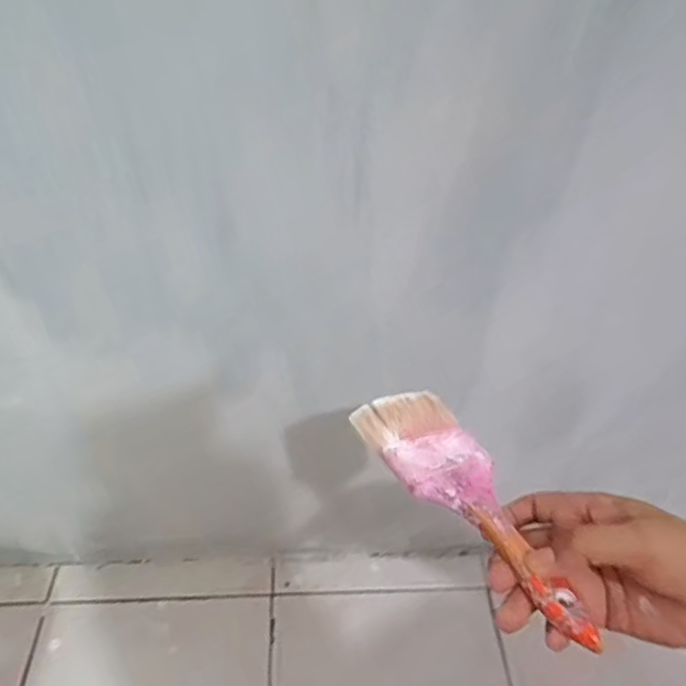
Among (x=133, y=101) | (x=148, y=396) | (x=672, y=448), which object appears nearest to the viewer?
(x=133, y=101)

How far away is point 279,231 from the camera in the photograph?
1.554 feet

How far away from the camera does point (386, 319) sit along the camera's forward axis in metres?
0.56

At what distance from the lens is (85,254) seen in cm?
48.7

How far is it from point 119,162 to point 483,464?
33.1 centimetres

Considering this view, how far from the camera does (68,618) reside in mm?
793

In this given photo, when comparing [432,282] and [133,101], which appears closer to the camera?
[133,101]

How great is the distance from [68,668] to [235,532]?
255 millimetres

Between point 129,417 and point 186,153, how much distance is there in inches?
12.51

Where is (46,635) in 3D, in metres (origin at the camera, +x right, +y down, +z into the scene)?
(-0.381, 0.376, 0.776)

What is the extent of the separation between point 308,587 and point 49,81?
0.69 m

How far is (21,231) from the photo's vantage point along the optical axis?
18.27 inches

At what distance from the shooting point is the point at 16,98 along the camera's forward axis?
0.39 meters

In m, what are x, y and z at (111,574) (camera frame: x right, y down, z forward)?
(-0.321, 0.321, 0.838)

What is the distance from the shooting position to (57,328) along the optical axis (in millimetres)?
541

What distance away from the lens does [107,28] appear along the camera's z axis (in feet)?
1.24

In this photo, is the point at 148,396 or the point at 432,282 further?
the point at 148,396

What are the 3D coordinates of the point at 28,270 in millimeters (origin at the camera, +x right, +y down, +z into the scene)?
(-256, -59, 492)

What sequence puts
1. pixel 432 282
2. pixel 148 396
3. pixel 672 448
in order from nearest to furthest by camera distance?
1. pixel 432 282
2. pixel 148 396
3. pixel 672 448

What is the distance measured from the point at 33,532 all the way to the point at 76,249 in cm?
50.1

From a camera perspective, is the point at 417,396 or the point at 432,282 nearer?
the point at 417,396

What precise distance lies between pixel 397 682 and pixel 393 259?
54.3cm

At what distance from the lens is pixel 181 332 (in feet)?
1.82
